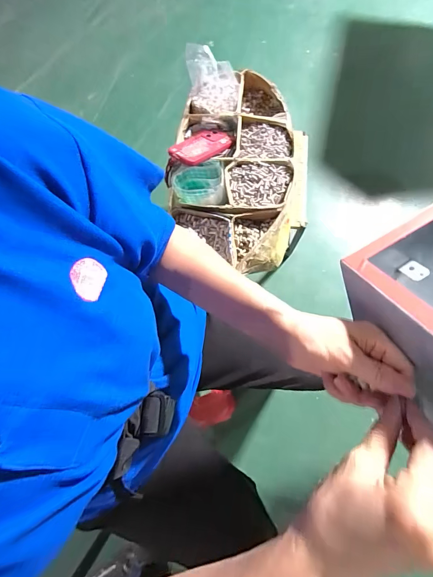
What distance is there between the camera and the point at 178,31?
1.452 metres

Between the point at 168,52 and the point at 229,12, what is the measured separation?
38.8 centimetres

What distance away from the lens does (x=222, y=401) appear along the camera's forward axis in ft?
3.125

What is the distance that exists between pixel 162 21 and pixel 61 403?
193.1cm

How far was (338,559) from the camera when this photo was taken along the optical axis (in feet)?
0.707

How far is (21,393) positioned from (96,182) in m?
0.141

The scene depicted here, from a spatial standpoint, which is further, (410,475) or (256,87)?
(256,87)

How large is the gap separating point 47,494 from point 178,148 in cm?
64.7

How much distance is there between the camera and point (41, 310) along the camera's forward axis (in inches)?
8.46

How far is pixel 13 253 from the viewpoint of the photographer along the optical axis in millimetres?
200

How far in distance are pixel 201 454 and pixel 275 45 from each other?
1.634 metres

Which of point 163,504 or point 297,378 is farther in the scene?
point 297,378

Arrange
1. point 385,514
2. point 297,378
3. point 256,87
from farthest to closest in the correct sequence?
point 256,87, point 297,378, point 385,514

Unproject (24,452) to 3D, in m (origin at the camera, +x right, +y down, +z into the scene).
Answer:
(-0.111, 0.092, 0.220)

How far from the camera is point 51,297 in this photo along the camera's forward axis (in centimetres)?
21.9

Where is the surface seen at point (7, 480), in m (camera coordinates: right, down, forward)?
(-0.117, 0.105, 0.218)

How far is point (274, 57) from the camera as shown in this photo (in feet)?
4.403

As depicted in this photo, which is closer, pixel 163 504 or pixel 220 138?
pixel 163 504

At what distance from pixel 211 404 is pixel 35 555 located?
0.627 meters

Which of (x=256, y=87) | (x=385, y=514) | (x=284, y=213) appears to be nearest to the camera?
(x=385, y=514)

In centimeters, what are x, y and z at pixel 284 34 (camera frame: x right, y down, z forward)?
(32.0, -120.5, 129.6)

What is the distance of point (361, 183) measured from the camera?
3.978ft

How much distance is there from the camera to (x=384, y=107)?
1253 millimetres
